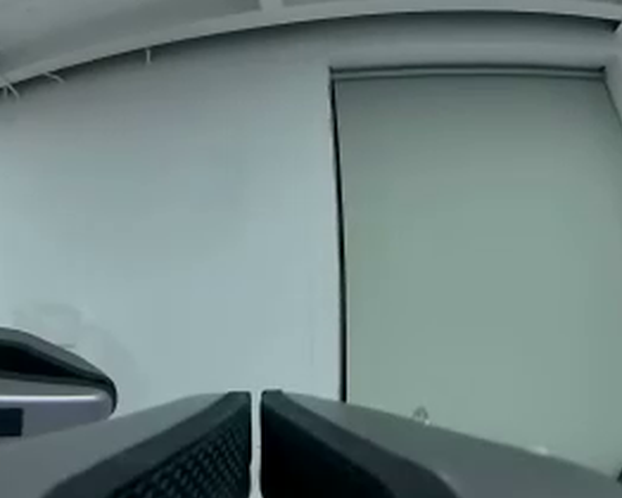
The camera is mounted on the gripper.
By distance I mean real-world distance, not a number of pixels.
The Euclidean distance from the spot at pixel (397, 53) to the spot at pixel (316, 216) measures 0.93 m.
Along the camera's viewing axis, the spot at pixel (131, 221) is 1.42 m out.
The spot at pixel (435, 269) is at a depth of 1.47 m.
The real-world distance between the spot at pixel (131, 221) and the spot at pixel (478, 387) is approximately 1.58 m.
The depth at the spot at pixel (478, 387) is 1.35 m.
Taking depth into account, the spot at pixel (366, 216) and the spot at pixel (162, 221) are 0.87 m apart.
Along the camera's viewing axis, the spot at pixel (366, 216) is 1.53 m out.
